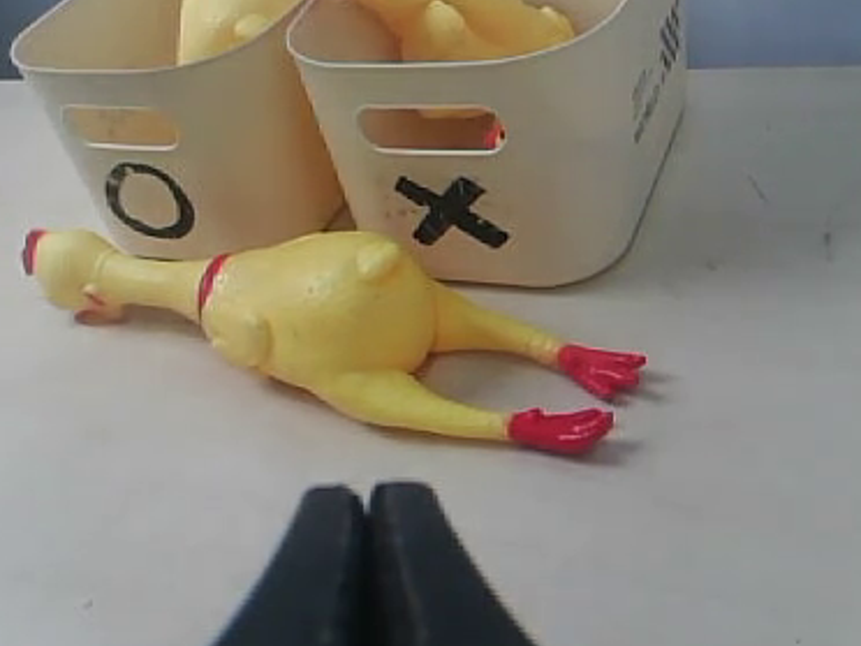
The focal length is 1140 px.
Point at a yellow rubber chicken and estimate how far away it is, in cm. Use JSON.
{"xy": [336, 316], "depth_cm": 54.1}
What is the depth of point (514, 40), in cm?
66.4
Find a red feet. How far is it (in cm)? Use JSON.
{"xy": [572, 431], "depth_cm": 49.7}
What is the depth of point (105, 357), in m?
0.655
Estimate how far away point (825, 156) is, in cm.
64.6
